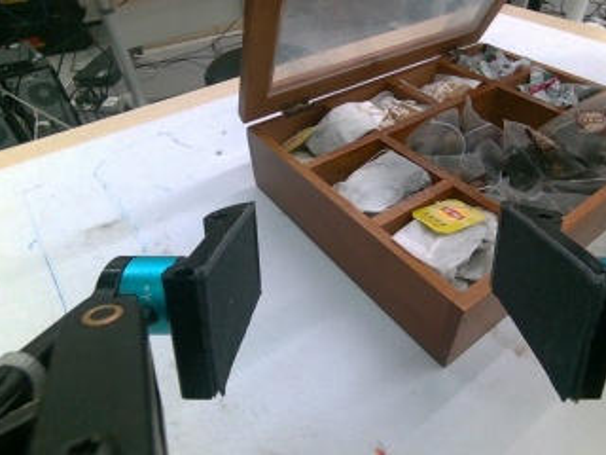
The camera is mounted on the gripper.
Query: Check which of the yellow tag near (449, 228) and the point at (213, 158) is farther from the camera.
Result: the point at (213, 158)
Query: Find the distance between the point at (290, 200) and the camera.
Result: approx. 11.0 in
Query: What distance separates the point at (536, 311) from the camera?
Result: approx. 3.4 in
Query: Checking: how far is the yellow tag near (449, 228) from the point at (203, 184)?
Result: approx. 8.0 in
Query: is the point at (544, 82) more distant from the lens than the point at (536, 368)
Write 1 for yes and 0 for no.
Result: 1
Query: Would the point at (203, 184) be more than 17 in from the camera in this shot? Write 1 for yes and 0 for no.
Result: 0
